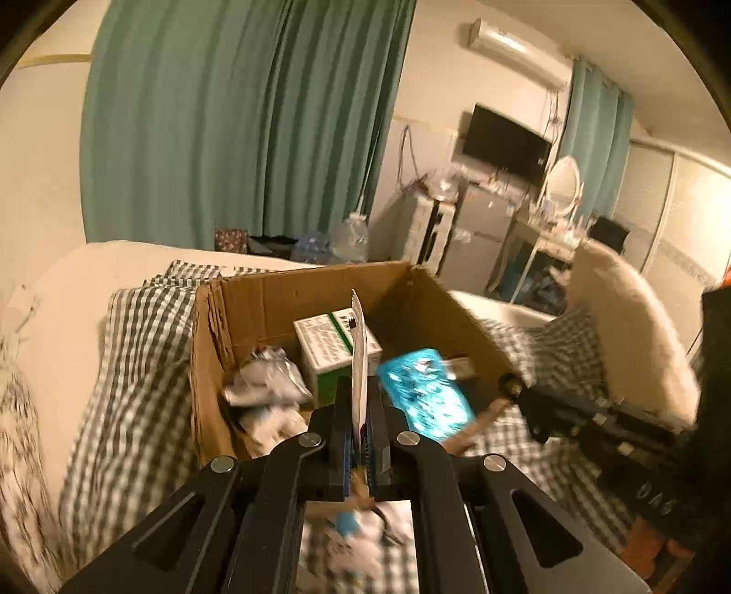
Question: Checking: how far is the gray-and-white checked cloth @ (133, 357) from my camera right now? Reply in plain English. Not visible? Then just say "none".
Answer: Roughly 28.8 cm from the viewpoint.

